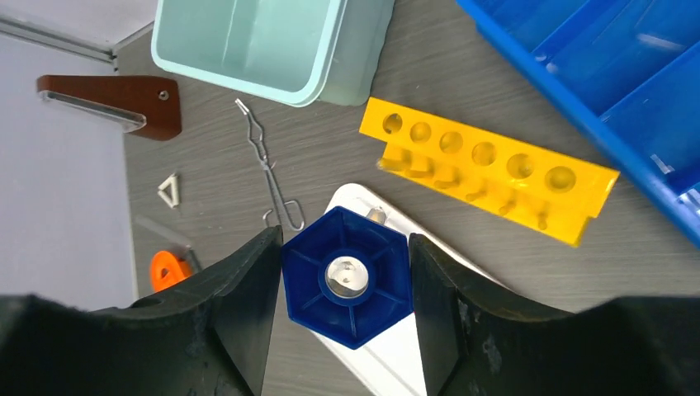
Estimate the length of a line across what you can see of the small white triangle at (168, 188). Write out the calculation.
Physical size ≈ 5.8 cm
Endpoints: (168, 176), (168, 206)
Size in the image = 206 - 176 = 30 px
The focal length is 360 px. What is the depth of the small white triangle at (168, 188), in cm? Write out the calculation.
Depth = focal length * physical size / size in the image = 360 * 5.8 / 30 = 69.6 cm
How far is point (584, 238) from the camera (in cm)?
35.6
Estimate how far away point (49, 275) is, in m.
0.701
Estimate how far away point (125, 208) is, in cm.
78.8
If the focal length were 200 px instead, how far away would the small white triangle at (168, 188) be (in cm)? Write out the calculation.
Depth = focal length * physical size / size in the image = 200 * 5.8 / 30 = 38.7 cm
